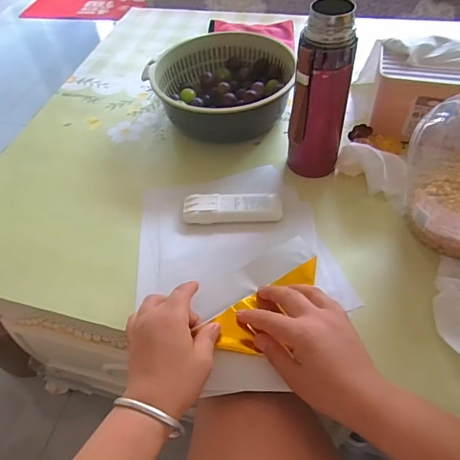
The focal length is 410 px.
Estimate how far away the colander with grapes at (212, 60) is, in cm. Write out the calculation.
Endpoints: (142, 78), (294, 78)
Actual size: about 24.9 cm
Size in pixels = 294 - 142 = 152 px
Distance = focal length * actual size / size in pixels = 410 * 24.9 / 152 = 67.2 cm
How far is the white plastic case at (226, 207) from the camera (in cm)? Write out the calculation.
Endpoints: (182, 209), (282, 208)
Actual size: about 13.0 cm
Size in pixels = sqrt((282 - 182)^2 + (209 - 208)^2) = 100 px
Distance = focal length * actual size / size in pixels = 410 * 13.0 / 100 = 53.3 cm
